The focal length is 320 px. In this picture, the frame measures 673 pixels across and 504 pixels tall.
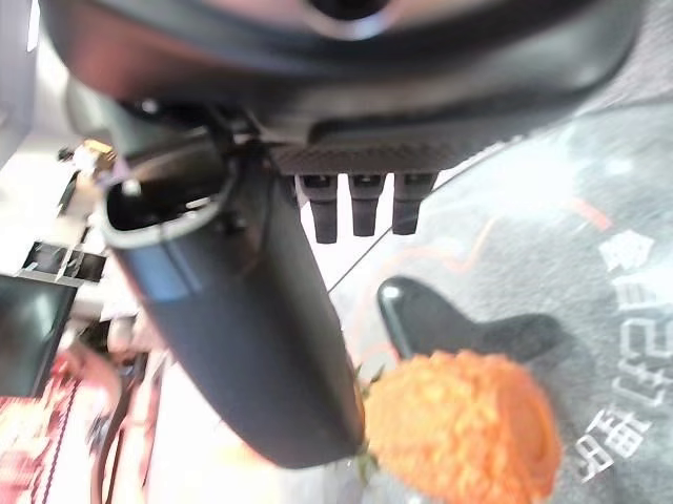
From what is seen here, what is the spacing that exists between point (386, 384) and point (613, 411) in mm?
125

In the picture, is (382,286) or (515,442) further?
(382,286)

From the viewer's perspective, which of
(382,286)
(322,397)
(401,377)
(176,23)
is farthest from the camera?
(382,286)

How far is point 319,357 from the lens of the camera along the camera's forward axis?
6.1cm

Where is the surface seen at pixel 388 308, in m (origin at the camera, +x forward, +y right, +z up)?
(0.334, 0.055, -0.050)

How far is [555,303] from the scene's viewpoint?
0.21 m

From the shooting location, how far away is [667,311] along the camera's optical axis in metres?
0.16

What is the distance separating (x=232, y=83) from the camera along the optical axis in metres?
0.04

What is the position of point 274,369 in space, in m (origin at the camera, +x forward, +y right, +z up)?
(0.056, -0.011, -0.019)

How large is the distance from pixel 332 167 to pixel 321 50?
33 millimetres

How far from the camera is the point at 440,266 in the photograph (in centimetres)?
29.4

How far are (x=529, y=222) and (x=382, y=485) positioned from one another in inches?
10.53

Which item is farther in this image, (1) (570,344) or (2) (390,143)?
(1) (570,344)

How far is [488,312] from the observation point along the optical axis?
24.6cm

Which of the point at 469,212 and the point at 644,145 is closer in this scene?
the point at 644,145

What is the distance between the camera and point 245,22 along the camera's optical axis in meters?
0.04

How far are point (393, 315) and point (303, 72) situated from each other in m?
0.30

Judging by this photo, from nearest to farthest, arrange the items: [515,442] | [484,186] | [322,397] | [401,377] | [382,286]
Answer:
[322,397]
[515,442]
[401,377]
[484,186]
[382,286]

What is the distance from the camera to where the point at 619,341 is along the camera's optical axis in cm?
17.8

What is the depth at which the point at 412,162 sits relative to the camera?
0.07 m

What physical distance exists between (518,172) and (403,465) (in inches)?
8.85

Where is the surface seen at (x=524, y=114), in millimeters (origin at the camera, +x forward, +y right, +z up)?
(47, 28, 21)

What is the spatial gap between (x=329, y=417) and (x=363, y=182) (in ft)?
0.25
